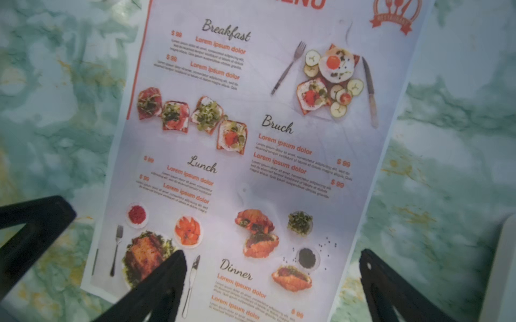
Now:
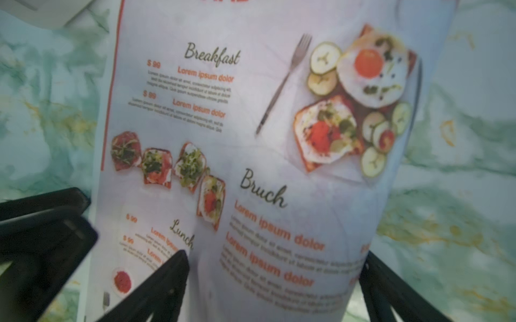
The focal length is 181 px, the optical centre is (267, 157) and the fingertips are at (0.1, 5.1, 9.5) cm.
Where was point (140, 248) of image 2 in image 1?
[155, 184]
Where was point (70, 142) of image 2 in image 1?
[97, 95]
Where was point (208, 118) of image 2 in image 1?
[222, 78]
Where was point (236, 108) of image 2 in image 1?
[249, 74]
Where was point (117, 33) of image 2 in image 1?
[149, 9]
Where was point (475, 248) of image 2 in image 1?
[406, 176]
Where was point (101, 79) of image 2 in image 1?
[130, 44]
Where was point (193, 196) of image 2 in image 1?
[212, 136]
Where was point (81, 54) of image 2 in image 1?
[114, 24]
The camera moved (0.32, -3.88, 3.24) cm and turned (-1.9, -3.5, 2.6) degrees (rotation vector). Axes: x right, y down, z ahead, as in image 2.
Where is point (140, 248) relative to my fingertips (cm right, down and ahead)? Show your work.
In image 1: (155, 184)
Lens distortion: small
With the camera's turn undone = (155, 184) rotated by (1.9, 3.5, -2.6) degrees = (171, 182)
Parallax in y = 182 - 248 = -66 px
Pixels from centre = 182 - 157 = 25 px
Depth = (focal length * move down - pixels from centre * move ahead) / parallax = (181 * (-3.88) - 25 * 3.24) / (-66) = (-702.28 - 81) / (-66) = -783.28 / (-66) = 11.9 cm
Right of the camera: about -8.5 cm
Down from the camera: about 5.6 cm
From the fingertips = (right, down, depth) - fingertips = (-8.5, 5.6, 11.9) - (0.1, 5.1, 9.5) = (-8.6, 0.5, 2.4) cm
Between the fingers? no
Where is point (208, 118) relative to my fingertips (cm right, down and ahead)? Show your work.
In image 1: (222, 78)
Lens distortion: small, but non-square pixels can throw off triangulation
Depth: about 10.5 cm
Right of the camera = (x - centre x) * depth / focal length = (208 - 267) * 10.5 / 181 = -3.4 cm
Down from the camera = (y - centre y) * depth / focal length = (118 - 157) * 10.5 / 181 = -2.3 cm
From the fingertips = (right, down, depth) - fingertips = (-3.4, -2.3, 10.5) - (0.1, 5.1, 9.5) = (-3.5, -7.4, 1.0) cm
Between the fingers? no
